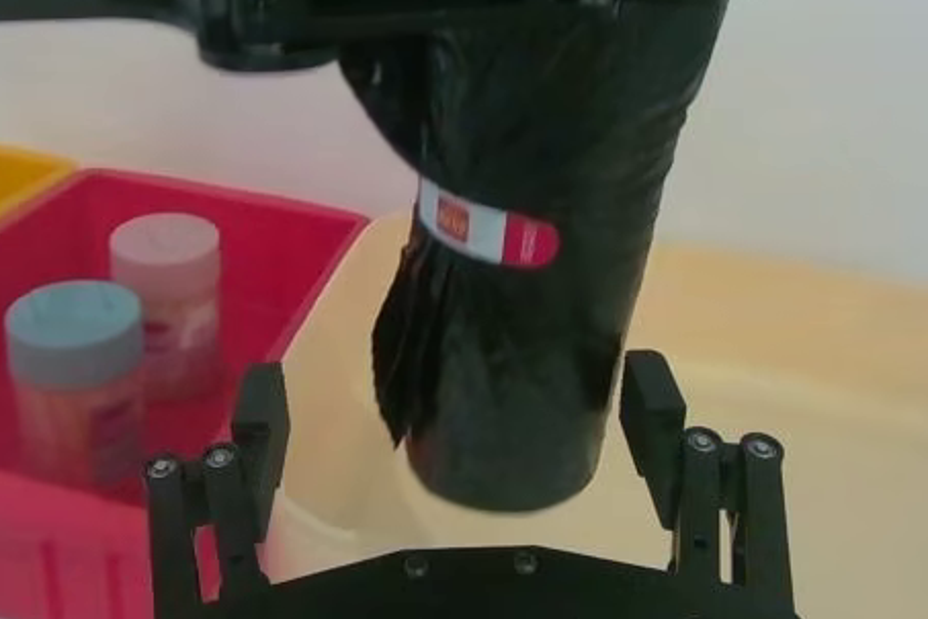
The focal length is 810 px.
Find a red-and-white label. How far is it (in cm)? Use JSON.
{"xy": [490, 234], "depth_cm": 14.8}
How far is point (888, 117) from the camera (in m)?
0.47
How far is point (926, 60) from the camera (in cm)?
45.5
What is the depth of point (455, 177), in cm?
14.5
